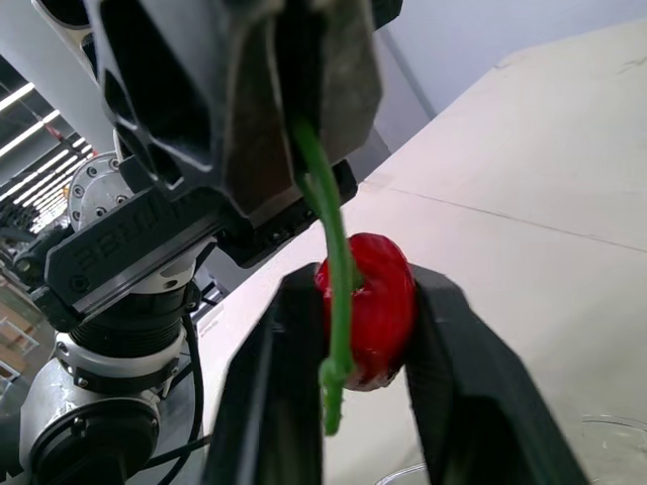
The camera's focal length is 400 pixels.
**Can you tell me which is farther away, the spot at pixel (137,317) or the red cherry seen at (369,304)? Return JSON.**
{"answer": "spot at pixel (137,317)"}

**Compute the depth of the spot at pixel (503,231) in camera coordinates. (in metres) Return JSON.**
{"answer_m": 0.375}

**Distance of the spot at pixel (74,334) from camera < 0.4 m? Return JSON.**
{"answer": true}

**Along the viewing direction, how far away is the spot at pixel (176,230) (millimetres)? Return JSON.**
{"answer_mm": 134}

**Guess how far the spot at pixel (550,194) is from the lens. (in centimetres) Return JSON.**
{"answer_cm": 37.4}

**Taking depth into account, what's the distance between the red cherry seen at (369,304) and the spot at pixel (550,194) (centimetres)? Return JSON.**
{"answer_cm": 37.2}

